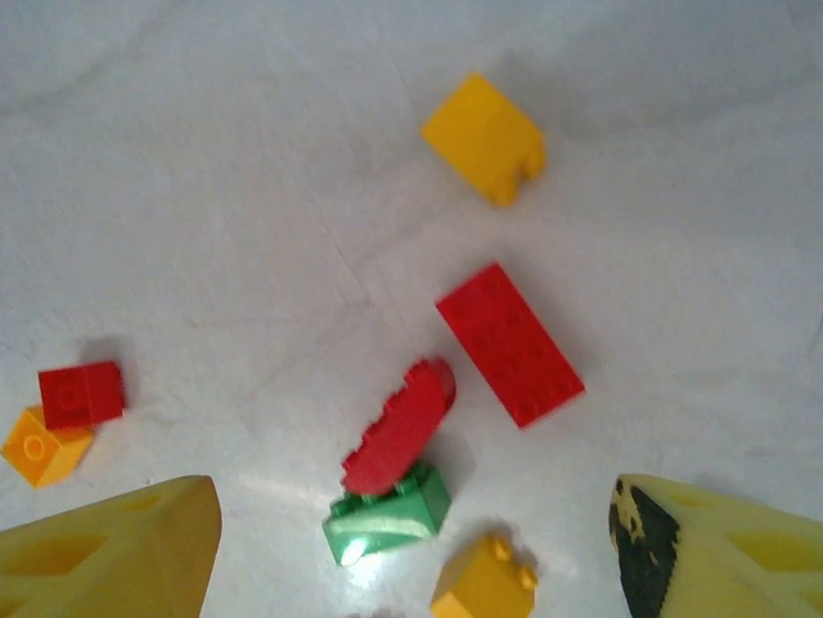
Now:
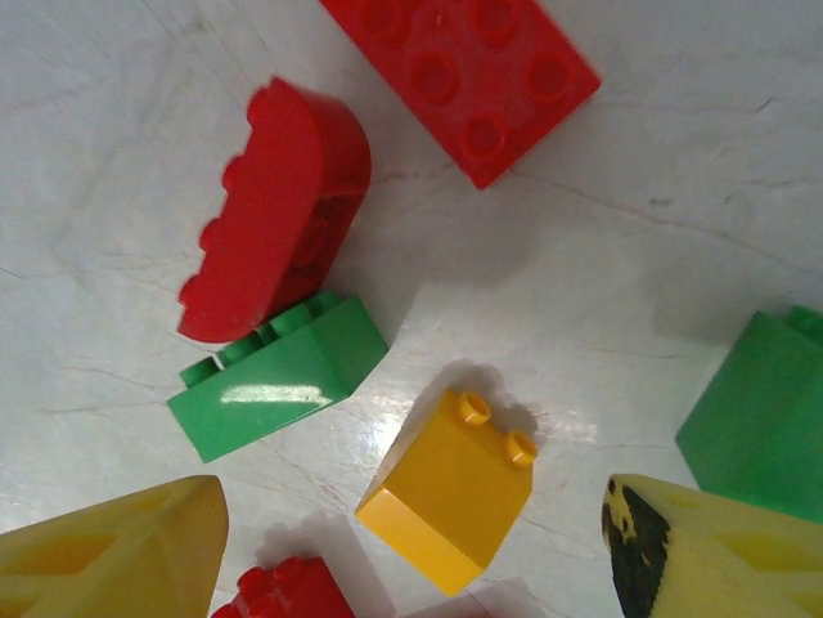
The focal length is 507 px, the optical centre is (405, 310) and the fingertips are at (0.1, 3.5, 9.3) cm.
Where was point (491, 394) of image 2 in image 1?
[513, 541]
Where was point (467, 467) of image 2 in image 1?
[497, 587]
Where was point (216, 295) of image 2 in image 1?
[368, 467]
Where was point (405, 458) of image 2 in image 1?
[462, 577]
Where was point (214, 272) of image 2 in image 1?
[368, 453]
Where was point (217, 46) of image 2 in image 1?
[375, 316]
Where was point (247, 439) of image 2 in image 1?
[369, 553]
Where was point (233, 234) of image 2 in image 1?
[384, 435]
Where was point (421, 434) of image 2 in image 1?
[471, 563]
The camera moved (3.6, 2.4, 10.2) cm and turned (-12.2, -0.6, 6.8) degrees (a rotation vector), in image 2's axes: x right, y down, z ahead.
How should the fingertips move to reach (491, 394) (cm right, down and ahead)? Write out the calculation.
Match in image 1: (513, 541)
Lens distortion: small, but the point shifts too little to triangulate reliably
Depth by eye ~ 13.9 cm
Right of the camera = (x - centre x) * depth / focal length = (491 - 405) * 13.9 / 507 = 2.4 cm
Down from the camera = (y - centre y) * depth / focal length = (394 - 310) * 13.9 / 507 = 2.3 cm
Offset = (right, down, depth) - fingertips = (2.4, 2.3, 13.9) - (0.1, 3.5, 9.3) = (2.3, -1.2, 4.6) cm
Between the fingers? no
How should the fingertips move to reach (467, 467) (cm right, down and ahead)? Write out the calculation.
Match in image 1: (497, 587)
Lens distortion: too large to triangulate
Depth by eye ~ 12.5 cm
Right of the camera = (x - centre x) * depth / focal length = (467 - 405) * 12.5 / 507 = 1.5 cm
Down from the camera = (y - centre y) * depth / focal length = (467 - 310) * 12.5 / 507 = 3.9 cm
Offset = (right, down, depth) - fingertips = (1.5, 3.9, 12.5) - (0.1, 3.5, 9.3) = (1.4, 0.4, 3.2) cm
Between the fingers? no
